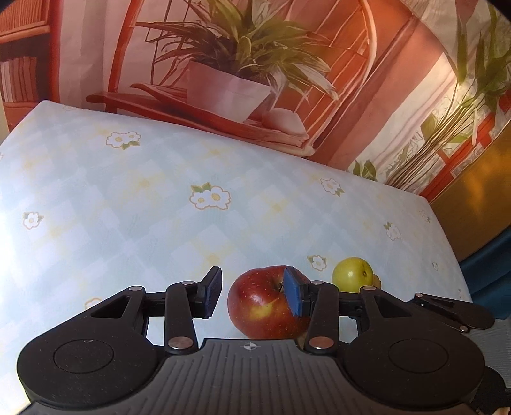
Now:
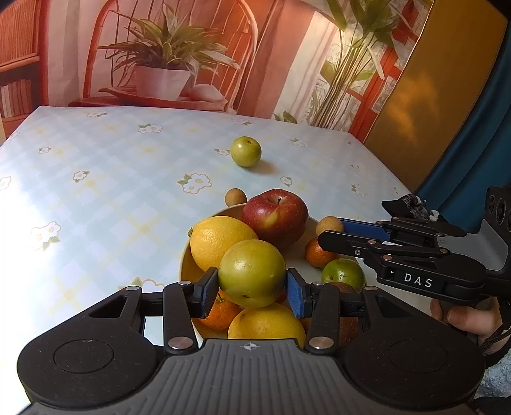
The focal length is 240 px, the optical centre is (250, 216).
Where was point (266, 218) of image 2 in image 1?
out of view
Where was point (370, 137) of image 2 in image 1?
[438, 200]
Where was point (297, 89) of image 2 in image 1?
[390, 139]
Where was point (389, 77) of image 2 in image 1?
[479, 144]
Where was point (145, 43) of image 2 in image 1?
[212, 31]
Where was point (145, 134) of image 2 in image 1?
[203, 211]
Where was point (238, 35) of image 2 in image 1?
[350, 55]
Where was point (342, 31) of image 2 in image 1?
[458, 84]
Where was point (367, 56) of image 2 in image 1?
[471, 118]
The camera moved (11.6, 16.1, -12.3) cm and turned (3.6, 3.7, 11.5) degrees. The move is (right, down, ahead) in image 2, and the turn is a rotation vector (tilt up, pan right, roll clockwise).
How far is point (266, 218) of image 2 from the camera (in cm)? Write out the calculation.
Match in image 1: out of view, so can't triangulate
Depth by eye ≈ 22.4 cm
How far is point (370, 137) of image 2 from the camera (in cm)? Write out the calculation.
Match in image 1: (438, 200)
Lens distortion: too large to triangulate
Depth by eye ≈ 77.8 cm
